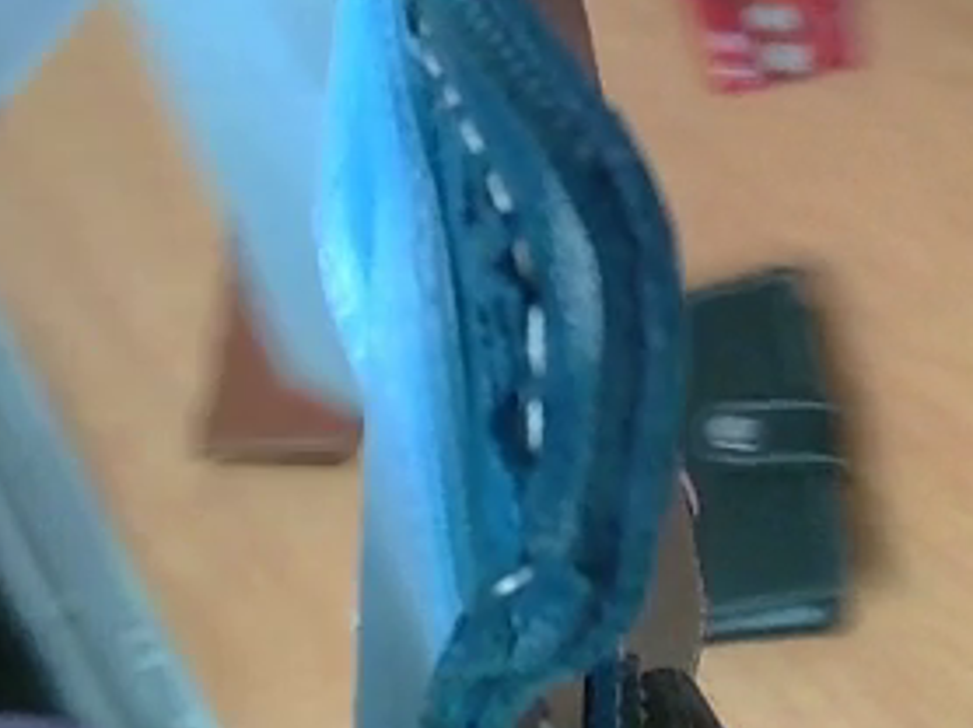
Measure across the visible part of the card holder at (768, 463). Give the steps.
Real span ≈ 10.8 cm
Edges: (757, 275), (775, 635)
Span in the image = √((775 - 757)² + (635 - 275)²) = 360 px
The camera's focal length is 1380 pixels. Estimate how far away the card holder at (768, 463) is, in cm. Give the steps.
Depth = focal length · real span / span in the image = 1380 · 10.8 / 360 = 41.4 cm
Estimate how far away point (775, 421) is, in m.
0.406
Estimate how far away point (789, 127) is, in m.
0.468
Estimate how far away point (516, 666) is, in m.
0.069
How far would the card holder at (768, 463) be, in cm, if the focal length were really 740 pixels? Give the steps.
Depth = focal length · real span / span in the image = 740 · 10.8 / 360 = 22.2 cm
